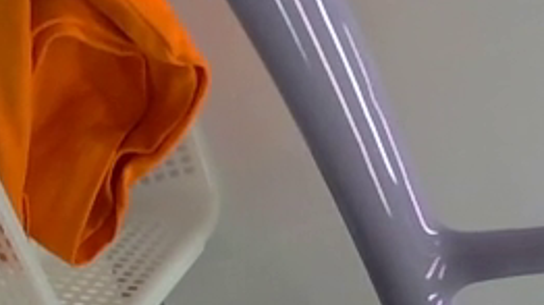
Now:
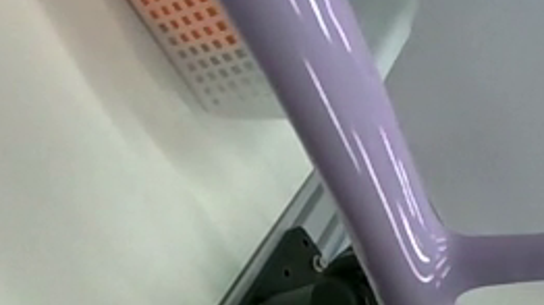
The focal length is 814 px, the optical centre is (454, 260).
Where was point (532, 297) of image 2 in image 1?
out of view
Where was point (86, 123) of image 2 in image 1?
out of view
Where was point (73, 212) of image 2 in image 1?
out of view
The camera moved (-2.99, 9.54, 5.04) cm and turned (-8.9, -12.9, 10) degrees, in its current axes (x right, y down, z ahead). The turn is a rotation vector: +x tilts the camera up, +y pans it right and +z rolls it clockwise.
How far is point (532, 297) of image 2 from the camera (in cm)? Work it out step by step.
Same point in image 1: out of view, so can't triangulate
Depth by eye: about 48.7 cm
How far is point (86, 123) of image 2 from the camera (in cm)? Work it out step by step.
Same point in image 1: out of view, so can't triangulate
Depth by eye: about 50.1 cm
